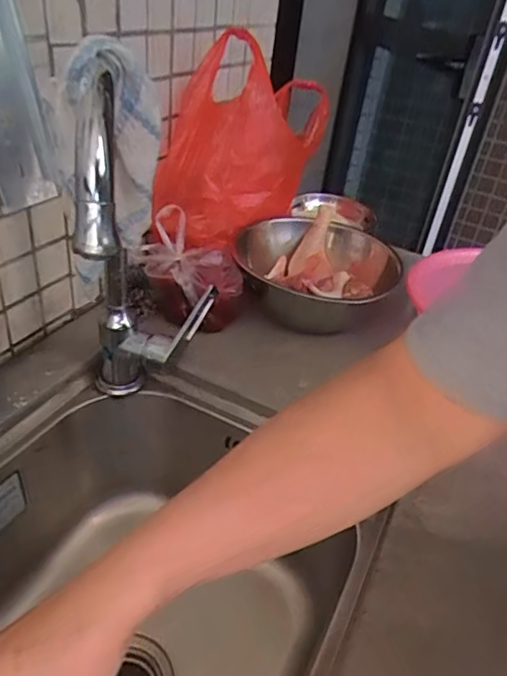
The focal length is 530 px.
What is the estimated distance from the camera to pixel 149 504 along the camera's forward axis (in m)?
0.692

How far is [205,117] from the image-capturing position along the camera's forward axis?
701mm

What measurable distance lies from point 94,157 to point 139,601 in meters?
0.263

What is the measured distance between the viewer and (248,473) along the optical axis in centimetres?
29.7

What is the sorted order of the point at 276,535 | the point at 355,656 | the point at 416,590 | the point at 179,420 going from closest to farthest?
1. the point at 276,535
2. the point at 355,656
3. the point at 416,590
4. the point at 179,420

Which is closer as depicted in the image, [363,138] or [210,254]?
[210,254]

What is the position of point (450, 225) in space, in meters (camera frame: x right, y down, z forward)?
(0.407, -0.232, 1.101)

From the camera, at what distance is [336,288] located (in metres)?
0.745

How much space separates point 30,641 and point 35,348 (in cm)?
43.3

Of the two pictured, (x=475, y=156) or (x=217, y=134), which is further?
(x=475, y=156)

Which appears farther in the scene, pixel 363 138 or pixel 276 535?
pixel 363 138

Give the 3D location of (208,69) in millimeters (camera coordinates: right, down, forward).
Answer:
(-60, -356, 707)

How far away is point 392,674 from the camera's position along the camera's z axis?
1.226 feet

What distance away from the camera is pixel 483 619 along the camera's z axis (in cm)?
41.1

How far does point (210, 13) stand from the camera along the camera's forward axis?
73.4 cm

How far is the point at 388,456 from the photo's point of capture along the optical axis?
0.320 metres

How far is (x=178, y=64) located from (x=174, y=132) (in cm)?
10.6

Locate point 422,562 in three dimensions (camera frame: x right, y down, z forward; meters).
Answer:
(0.141, 0.188, 0.444)

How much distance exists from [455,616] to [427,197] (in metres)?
1.613

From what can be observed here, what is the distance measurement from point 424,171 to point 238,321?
1.353 metres

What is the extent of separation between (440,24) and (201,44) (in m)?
1.026

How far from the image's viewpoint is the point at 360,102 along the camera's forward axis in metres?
1.707

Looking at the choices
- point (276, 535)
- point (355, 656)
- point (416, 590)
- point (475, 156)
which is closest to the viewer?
point (276, 535)
